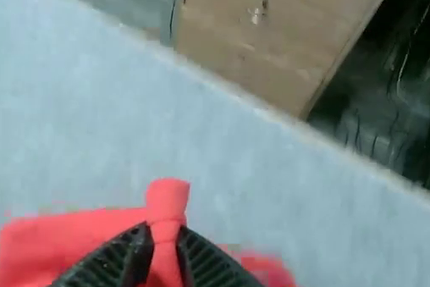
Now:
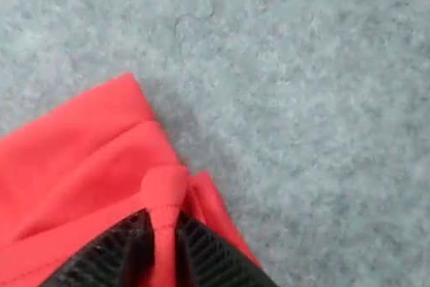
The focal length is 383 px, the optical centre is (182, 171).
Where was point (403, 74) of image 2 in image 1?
[377, 238]
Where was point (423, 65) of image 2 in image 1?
[387, 237]
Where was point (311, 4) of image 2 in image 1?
[341, 196]
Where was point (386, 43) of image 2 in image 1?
[372, 222]
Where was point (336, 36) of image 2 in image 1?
[350, 213]
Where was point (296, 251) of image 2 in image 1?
out of view
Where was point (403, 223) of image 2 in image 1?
out of view
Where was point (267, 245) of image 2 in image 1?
out of view
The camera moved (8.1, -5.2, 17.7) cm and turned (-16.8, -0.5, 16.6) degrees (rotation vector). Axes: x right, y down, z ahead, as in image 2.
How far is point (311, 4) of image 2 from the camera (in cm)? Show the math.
In image 1: (341, 196)
Lens distortion: small
Without the rotation = (341, 196) rotated by (16.8, 0.5, -16.6) degrees = (336, 34)
Disparity in y = 34 - 4 = 30 px
Pixels from centre = 34 - 171 = -137 px
Depth = (focal length * move down - pixels from centre * move ahead) / disparity = (383 * (-5.2) - (-137) * 17.7) / 30 = (-1991.6 - (-2424.9)) / 30 = 433.3 / 30 = 14.4 cm
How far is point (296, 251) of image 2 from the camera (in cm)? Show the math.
In image 1: out of view, so can't triangulate
Estimated depth ~ 13.9 cm
